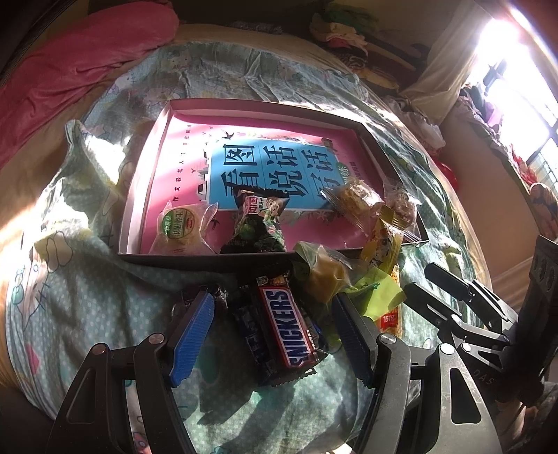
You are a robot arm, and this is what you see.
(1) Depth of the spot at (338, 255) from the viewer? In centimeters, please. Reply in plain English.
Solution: The camera is separated from the spot at (338, 255) by 14.6 cm.
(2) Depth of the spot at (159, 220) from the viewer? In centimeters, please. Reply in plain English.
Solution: The camera is separated from the spot at (159, 220) by 14.5 cm.
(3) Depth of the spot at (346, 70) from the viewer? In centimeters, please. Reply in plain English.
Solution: The camera is separated from the spot at (346, 70) by 70.0 cm.
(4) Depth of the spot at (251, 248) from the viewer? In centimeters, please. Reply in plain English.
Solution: The camera is separated from the spot at (251, 248) by 16.1 cm.
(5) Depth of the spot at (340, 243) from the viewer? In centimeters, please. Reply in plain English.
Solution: The camera is separated from the spot at (340, 243) by 20.5 cm.
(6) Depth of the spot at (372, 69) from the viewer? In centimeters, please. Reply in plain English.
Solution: The camera is separated from the spot at (372, 69) by 109.1 cm.
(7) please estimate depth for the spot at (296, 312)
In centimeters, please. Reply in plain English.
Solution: Along the camera's viewing axis, the spot at (296, 312) is 13.3 cm out.
